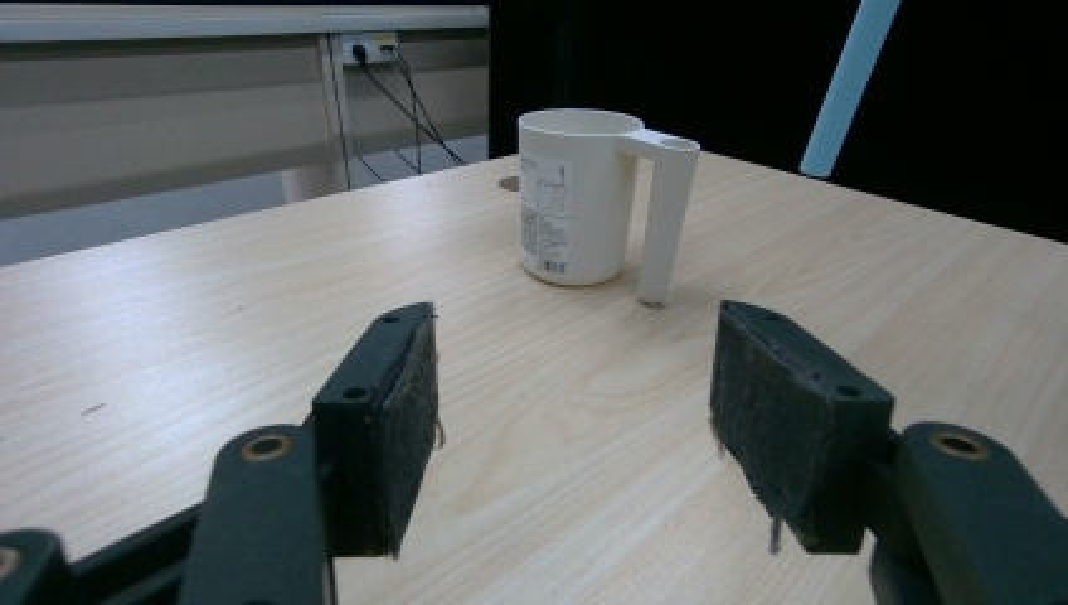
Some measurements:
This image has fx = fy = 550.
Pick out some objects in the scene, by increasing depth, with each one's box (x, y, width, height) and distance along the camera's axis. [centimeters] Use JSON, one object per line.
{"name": "light blue stick", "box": [801, 0, 98, 179], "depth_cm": 22.5}
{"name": "white plastic mug", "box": [519, 108, 181, 197], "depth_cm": 30.8}
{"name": "white power outlet", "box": [340, 33, 58, 33], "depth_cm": 145.8}

